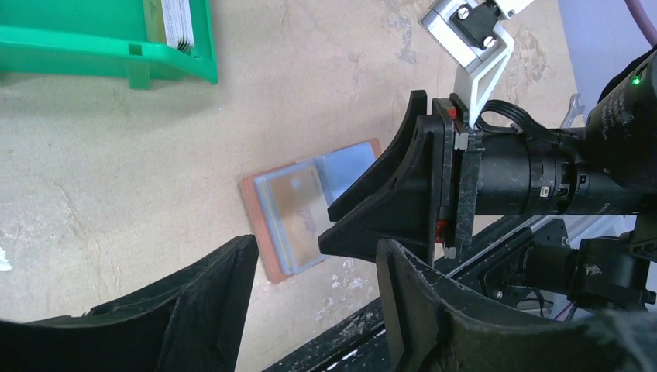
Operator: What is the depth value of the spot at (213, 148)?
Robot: 29.3cm
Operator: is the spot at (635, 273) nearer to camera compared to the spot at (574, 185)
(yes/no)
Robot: no
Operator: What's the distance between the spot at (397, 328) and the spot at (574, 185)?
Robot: 14.8cm
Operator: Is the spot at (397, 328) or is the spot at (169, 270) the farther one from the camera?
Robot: the spot at (169, 270)
